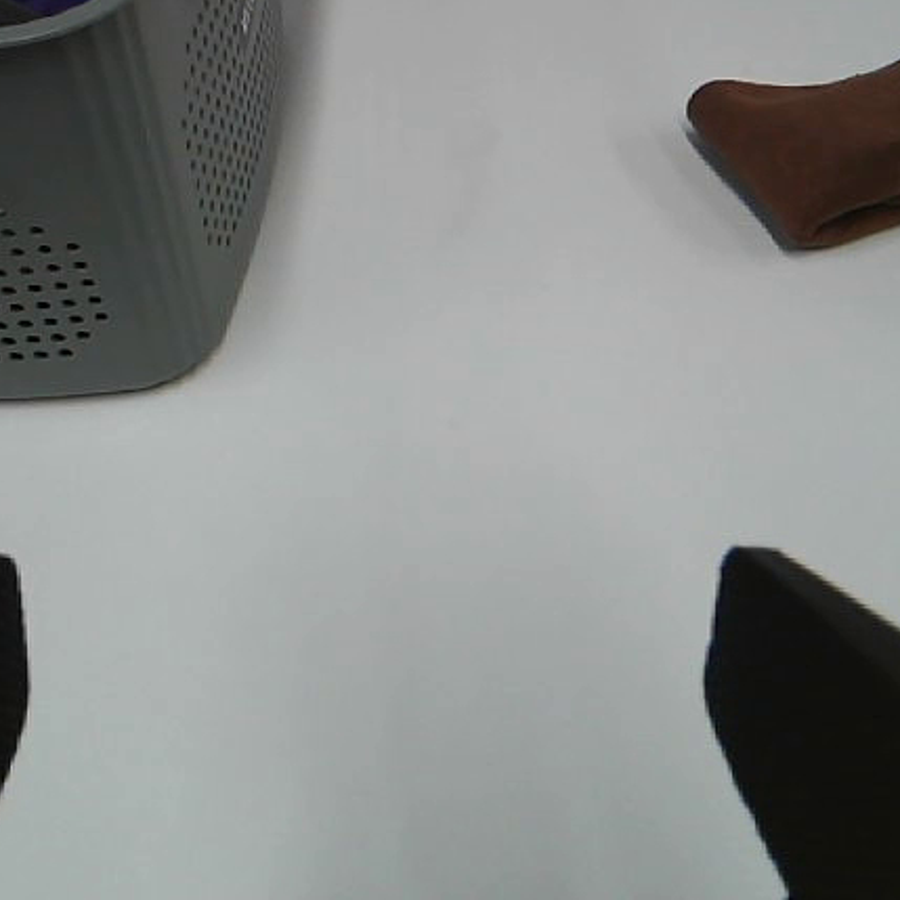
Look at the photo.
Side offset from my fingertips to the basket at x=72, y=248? Looks like 0.108 metres left.
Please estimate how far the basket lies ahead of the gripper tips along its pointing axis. 0.284 metres forward.
